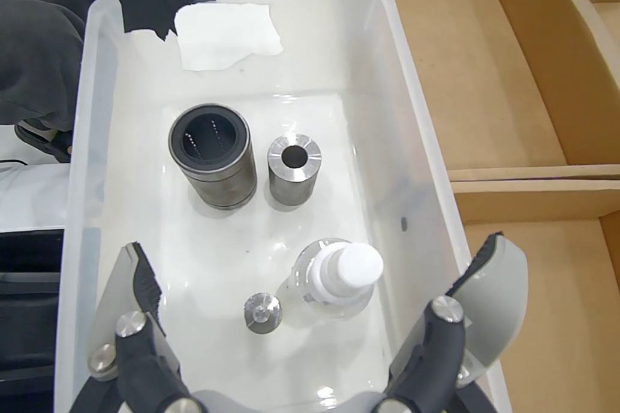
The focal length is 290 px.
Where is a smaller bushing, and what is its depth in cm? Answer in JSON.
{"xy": [292, 169], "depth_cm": 20.1}
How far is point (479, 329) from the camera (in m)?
0.082
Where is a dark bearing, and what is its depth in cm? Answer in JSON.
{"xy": [214, 162], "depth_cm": 17.8}
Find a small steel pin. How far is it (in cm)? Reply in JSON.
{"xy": [262, 313], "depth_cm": 17.6}
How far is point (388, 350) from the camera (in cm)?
22.2
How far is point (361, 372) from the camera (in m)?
0.217
